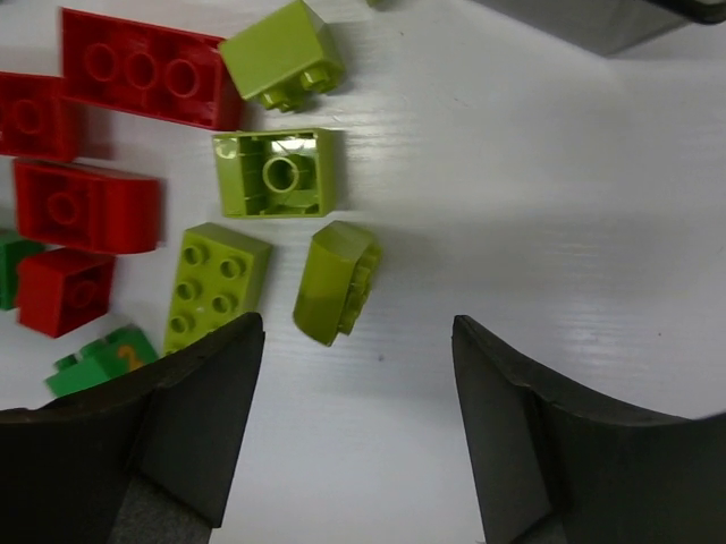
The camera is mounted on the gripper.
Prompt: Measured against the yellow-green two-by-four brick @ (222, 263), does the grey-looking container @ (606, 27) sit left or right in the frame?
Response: right

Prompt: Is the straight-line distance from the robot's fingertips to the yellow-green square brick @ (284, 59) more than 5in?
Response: No.

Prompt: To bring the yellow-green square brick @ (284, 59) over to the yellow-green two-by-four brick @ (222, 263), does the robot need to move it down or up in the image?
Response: down

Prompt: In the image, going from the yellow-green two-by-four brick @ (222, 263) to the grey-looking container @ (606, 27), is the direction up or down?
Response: up

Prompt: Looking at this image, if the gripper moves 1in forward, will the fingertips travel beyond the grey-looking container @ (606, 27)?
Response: No.

